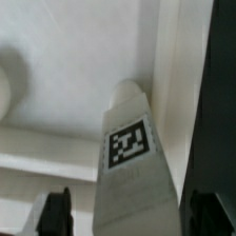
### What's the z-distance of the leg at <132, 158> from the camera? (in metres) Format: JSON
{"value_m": 0.075}

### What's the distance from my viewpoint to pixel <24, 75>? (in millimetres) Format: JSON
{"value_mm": 138}

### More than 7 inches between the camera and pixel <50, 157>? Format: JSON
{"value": false}

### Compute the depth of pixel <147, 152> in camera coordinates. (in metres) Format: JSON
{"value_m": 0.074}

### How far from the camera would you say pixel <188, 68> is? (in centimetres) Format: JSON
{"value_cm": 11.1}

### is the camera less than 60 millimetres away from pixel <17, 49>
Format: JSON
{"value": false}

